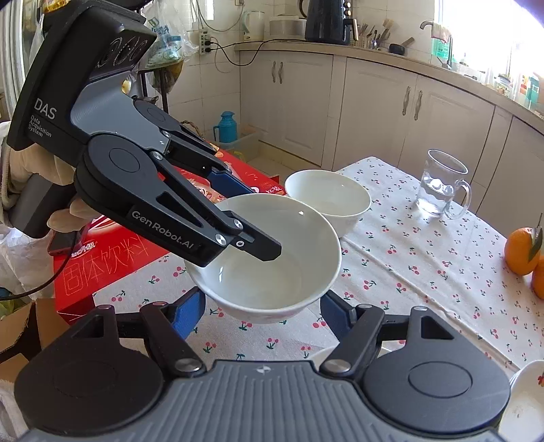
how far is it the spot at pixel (228, 334) to the spot at pixel (439, 417)
(in centimetres)
=> 20.5 centimeters.
What distance separates the spot at pixel (307, 163) from the camera (centimetres)?
=> 151.3 centimeters.
Can you tell how far the spot at pixel (439, 417) is from the camera (centimetres)?
=> 3.1 centimeters.
distance from camera to the spot at pixel (228, 334) (centimetres)?
=> 21.7 centimeters.
how far apart the spot at pixel (257, 141) and the spot at pixel (370, 322)
(in centimetres)
=> 174.3 centimeters.
Would you say the spot at pixel (370, 322) sits under 20 centimeters away from the camera?
=> Yes.
Tell me which of the spot at pixel (448, 61) and the spot at pixel (253, 124) is more distant from the lens.
=> The spot at pixel (253, 124).
